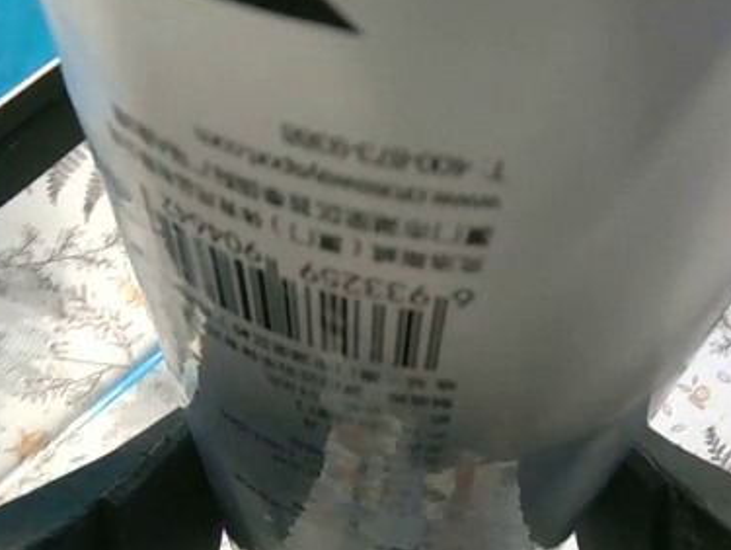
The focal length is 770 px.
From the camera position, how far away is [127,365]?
1.297 feet

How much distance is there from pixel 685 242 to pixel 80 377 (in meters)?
0.382

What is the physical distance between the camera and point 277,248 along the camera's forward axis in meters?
0.061

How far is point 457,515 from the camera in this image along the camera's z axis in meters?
0.089

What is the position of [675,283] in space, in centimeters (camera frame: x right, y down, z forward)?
(2.7, 0.1, 6.6)

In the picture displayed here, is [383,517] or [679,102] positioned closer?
[679,102]

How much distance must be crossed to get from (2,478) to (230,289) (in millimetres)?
395

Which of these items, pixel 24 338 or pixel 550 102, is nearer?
pixel 550 102

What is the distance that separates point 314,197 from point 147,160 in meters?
0.016

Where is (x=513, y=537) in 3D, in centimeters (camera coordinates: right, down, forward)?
(2.0, 3.5, 9.9)

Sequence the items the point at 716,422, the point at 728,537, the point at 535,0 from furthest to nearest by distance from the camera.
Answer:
the point at 716,422, the point at 728,537, the point at 535,0

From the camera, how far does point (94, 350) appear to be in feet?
1.296

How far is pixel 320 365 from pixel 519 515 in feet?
0.130

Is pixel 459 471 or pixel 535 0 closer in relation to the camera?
pixel 535 0

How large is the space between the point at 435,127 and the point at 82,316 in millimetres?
373

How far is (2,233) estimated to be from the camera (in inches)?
15.25

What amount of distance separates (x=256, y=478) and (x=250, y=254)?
1.63 inches

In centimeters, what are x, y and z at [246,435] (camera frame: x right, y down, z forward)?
(-1.4, 1.8, 8.7)

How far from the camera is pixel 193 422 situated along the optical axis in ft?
0.326

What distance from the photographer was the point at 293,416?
0.079 m

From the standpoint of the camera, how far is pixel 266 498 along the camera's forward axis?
0.097 m

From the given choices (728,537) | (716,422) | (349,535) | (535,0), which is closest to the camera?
(535,0)

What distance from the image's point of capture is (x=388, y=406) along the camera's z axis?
0.073 m
